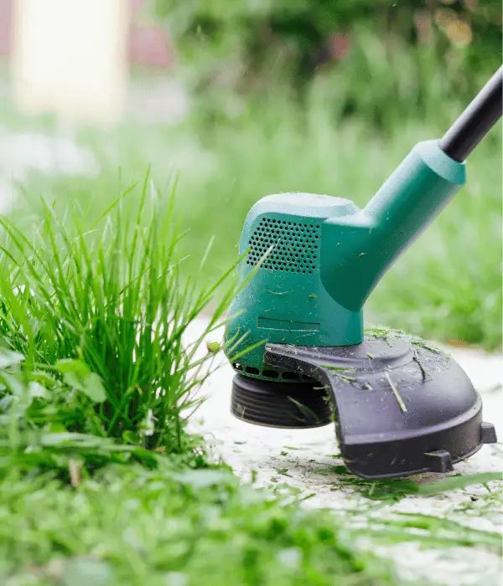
Where along the depth axis is the black trimmer guard seen at x=375, y=403, counting from the camera? Reply in plain English.
41.7 inches from the camera.

Need the closer of the ventilation slot grille seen at x=285, y=245 and point x=37, y=501 to the camera. Reply in plain English.
That would be point x=37, y=501.

Report the depth value at point x=292, y=393. Reply in plain English.
About 44.5 inches from the camera.

Point x=278, y=399 is how far from the camera? Reply in plain English.
That's 44.4 inches.

Point x=292, y=292 is how far from the camera? Reply in plain English.
That's 43.8 inches.

